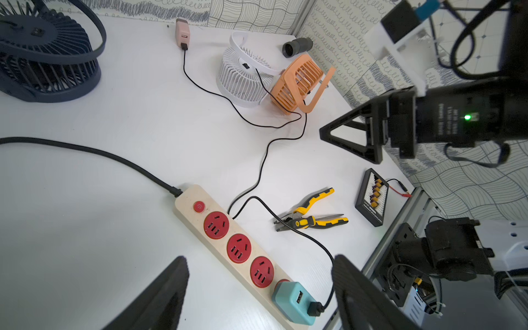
Compute the x-y correction (end-effector frame, no approach) needed to point the gripper at the orange desk fan seen at (299, 78).
Options: right: 4in / down: 2in | left: 4in / up: 2in | right: 4in / up: 2in | left: 4in / down: 2in
right: 4in / up: 2in
Which horizontal and vertical shift centers the end effector on the white round grille fan seen at (237, 78)?
Options: left: 2in / down: 2in | right: 2in / down: 2in | left: 2in / up: 2in | right: 2in / up: 2in
left: 2in / up: 2in
How far in the gripper's pointing direction does the white round grille fan seen at (237, 78) lie beyond the fingertips?
Options: 7in | 15in | 31in | 4in
15in
How much reach is still needed along the approach axis to get level with the orange desk fan seen at (299, 78)?
Options: 31in | 16in
16in
